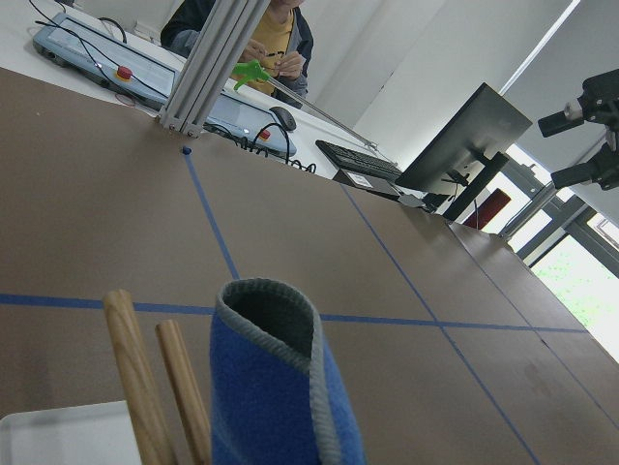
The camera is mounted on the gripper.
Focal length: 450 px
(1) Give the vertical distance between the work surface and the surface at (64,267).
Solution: 0.0 centimeters.
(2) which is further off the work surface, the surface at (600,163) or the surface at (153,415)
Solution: The surface at (600,163).
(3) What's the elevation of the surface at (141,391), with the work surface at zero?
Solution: 13.5 centimeters.
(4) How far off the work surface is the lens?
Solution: 33.0 centimeters.
